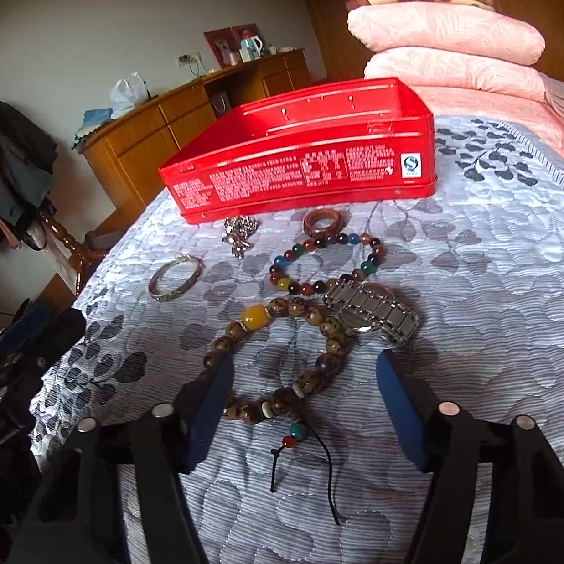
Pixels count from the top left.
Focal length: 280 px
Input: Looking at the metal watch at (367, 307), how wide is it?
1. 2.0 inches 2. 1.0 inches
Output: 2
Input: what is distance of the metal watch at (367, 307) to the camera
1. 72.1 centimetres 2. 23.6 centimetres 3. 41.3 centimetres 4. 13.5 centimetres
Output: 4
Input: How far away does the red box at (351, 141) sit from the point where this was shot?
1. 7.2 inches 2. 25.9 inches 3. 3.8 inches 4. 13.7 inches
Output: 1
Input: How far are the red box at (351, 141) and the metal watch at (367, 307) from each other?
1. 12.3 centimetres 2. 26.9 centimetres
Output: 1
